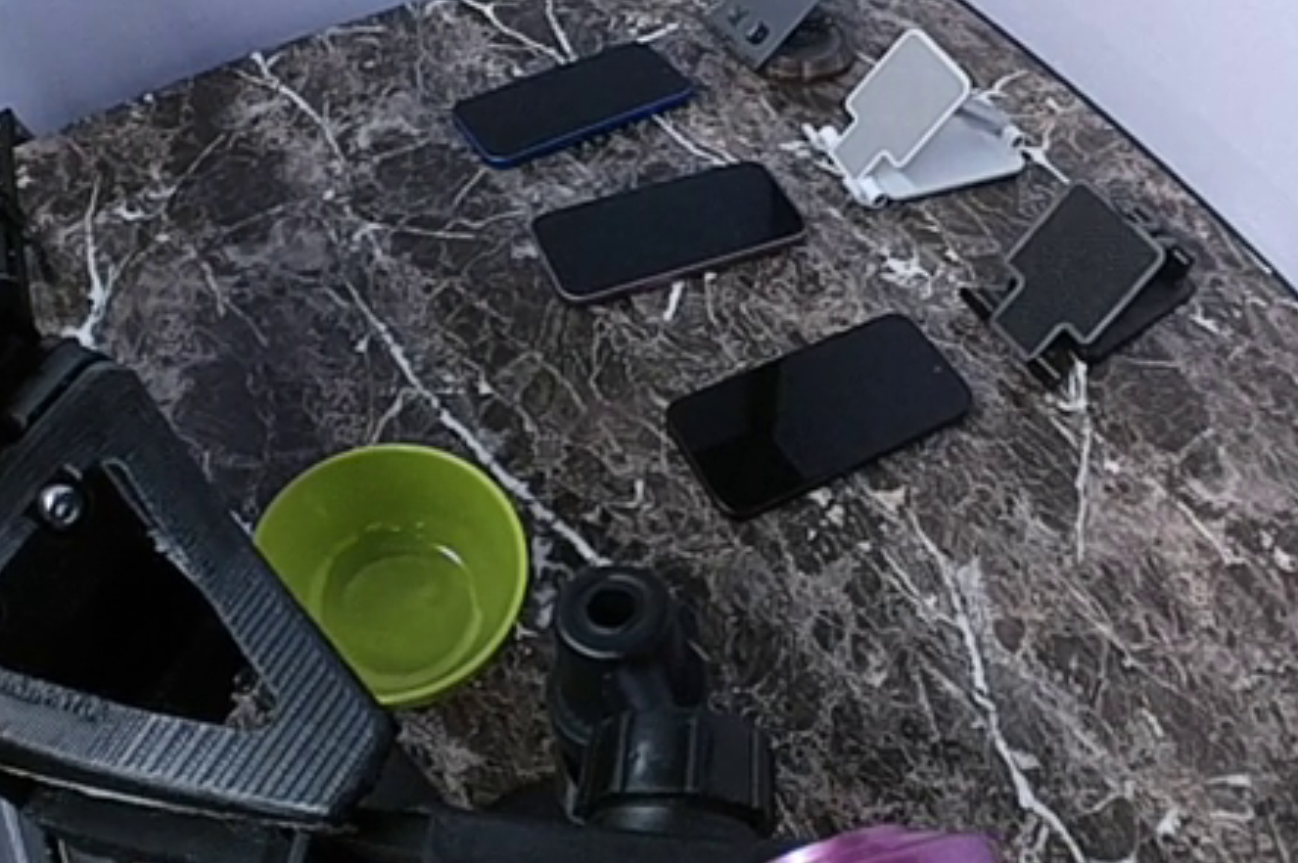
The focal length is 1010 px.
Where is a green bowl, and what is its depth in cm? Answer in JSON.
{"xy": [394, 541], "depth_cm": 42.7}
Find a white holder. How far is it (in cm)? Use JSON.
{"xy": [917, 139], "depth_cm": 53.8}
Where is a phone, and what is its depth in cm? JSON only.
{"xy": [794, 424], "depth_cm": 47.6}
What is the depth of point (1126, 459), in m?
0.47
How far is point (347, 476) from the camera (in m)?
0.41
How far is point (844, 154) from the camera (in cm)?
58.1
